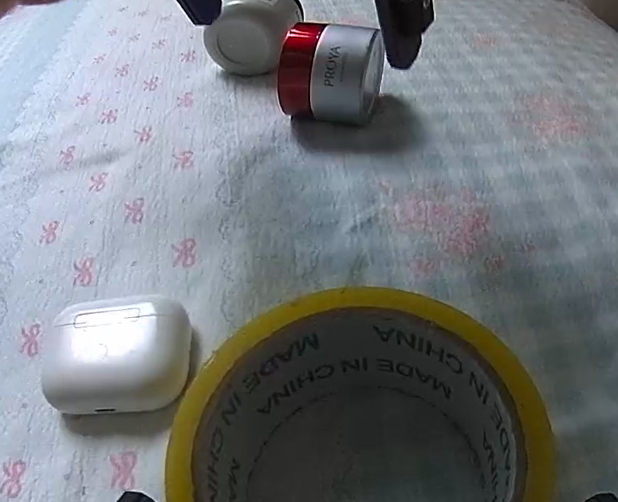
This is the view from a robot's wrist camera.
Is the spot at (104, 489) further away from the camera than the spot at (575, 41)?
nope
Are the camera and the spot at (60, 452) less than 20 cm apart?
yep
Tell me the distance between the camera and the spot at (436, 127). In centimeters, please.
around 24.2 cm
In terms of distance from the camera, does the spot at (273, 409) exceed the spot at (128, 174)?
nope
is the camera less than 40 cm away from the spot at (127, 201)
yep
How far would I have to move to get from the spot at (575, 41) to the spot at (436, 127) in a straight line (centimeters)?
around 19.7 cm
